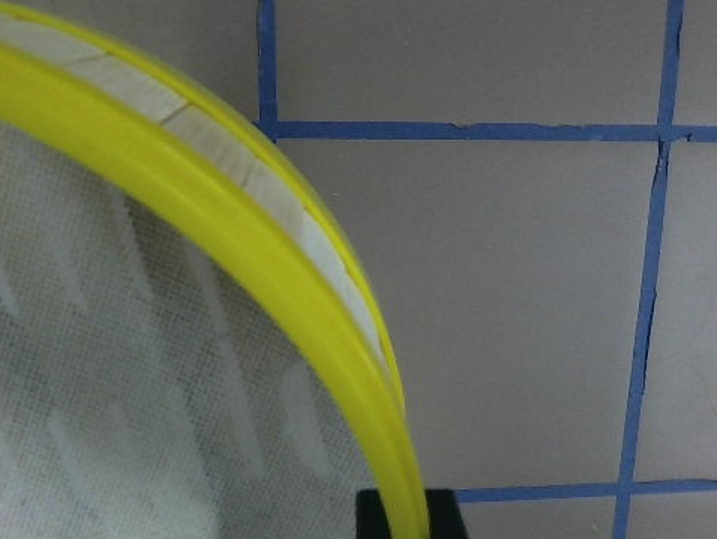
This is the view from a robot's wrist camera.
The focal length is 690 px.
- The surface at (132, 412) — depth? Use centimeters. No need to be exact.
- 16 cm
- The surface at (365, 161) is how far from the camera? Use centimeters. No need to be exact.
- 41 cm
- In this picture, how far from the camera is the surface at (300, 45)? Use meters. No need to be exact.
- 0.39 m
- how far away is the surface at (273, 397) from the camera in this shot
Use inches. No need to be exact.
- 6 in
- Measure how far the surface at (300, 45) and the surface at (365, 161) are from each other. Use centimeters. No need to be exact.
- 7 cm
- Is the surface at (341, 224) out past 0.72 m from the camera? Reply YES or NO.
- NO
